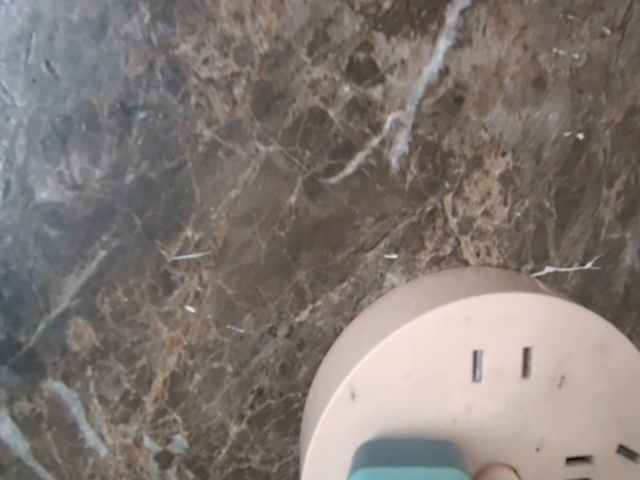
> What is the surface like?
It is a dark brown, marble-patterned surface with pale veins.
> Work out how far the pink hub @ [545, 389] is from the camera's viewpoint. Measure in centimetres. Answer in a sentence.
The estimated depth of the pink hub @ [545, 389] from the camera is 10.7 cm.
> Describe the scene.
A round, pale pink power outlet hub sits at the lower right on a brown marble-patterned surface. A teal object is on top of the hub at the bottom edge of the photo. The rest of the surface is mostly bare, with light veins and a few small pale marks.
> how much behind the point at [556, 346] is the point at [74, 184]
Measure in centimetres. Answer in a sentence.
Along the viewing axis, the point at [74, 184] lies beyond the point at [556, 346] by 2.9 cm.
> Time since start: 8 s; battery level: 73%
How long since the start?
It has been 8 seconds since the start.
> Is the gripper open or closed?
Can't tell; no gripper is visible.
